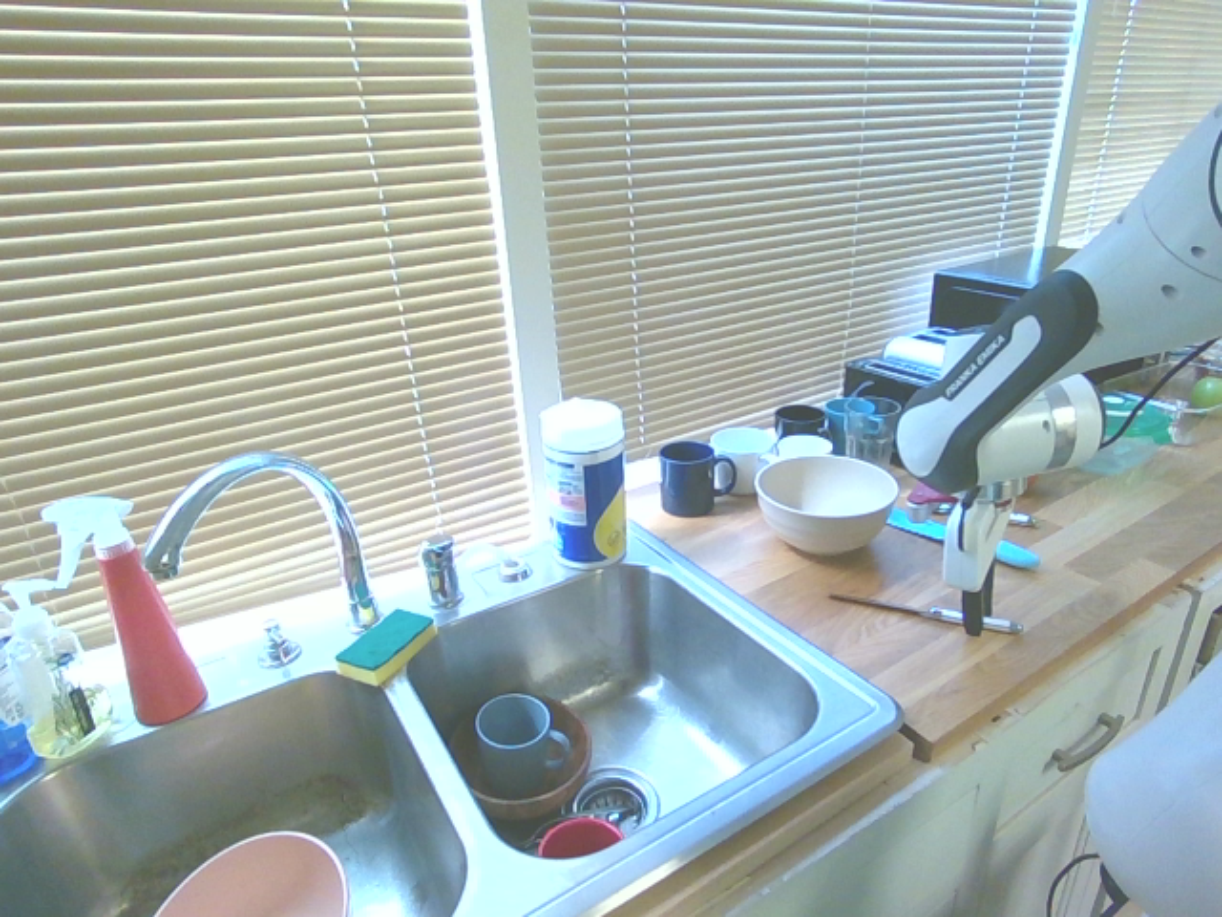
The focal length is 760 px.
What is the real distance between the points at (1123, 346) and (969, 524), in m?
0.277
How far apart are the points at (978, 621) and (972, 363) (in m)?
0.365
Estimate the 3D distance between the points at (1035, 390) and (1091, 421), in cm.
13.4
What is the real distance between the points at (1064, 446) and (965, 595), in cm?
23.2
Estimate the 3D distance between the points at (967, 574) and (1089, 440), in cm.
17.4
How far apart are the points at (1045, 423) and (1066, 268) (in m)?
0.172
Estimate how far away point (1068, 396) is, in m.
0.662
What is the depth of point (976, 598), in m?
0.823
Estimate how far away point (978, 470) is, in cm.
66.1
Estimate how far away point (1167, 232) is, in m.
0.461
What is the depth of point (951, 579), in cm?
76.8
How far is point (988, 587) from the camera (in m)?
0.877
